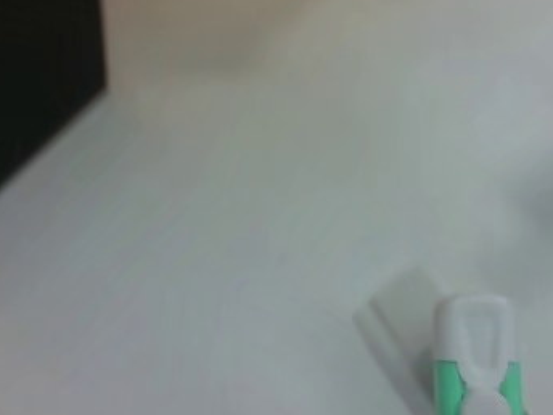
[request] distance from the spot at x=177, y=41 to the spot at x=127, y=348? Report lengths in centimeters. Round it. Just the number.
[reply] 8
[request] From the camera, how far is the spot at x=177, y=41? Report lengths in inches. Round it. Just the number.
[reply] 10
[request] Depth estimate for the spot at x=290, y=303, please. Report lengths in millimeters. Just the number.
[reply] 247
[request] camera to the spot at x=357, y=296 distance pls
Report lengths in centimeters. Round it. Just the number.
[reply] 25
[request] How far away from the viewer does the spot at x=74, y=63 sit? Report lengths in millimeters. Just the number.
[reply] 223
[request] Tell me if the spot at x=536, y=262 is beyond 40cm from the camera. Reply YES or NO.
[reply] NO
